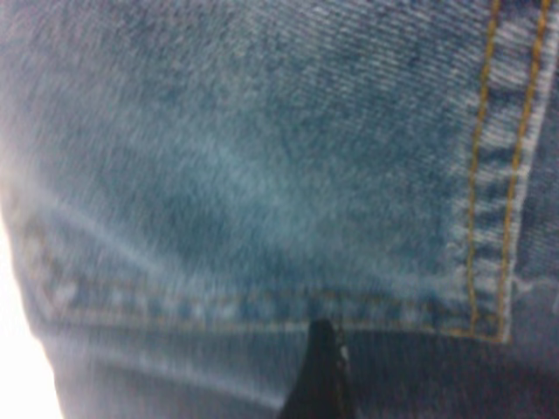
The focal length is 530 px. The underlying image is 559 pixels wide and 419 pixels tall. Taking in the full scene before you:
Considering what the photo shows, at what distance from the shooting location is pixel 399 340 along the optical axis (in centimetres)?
10.8

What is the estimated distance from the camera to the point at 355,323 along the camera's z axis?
0.360ft

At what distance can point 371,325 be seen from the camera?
11.2cm

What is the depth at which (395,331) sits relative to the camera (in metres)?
0.108
